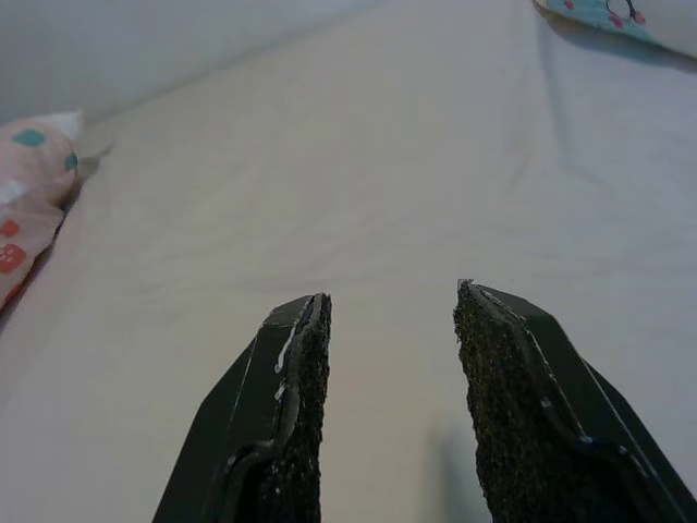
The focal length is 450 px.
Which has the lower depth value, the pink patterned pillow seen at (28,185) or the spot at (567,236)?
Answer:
spot at (567,236)
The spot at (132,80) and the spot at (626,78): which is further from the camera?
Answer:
spot at (132,80)
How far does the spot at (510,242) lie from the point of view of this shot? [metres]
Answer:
0.309
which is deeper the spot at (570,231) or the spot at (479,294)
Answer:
spot at (570,231)
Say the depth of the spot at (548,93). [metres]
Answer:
0.394
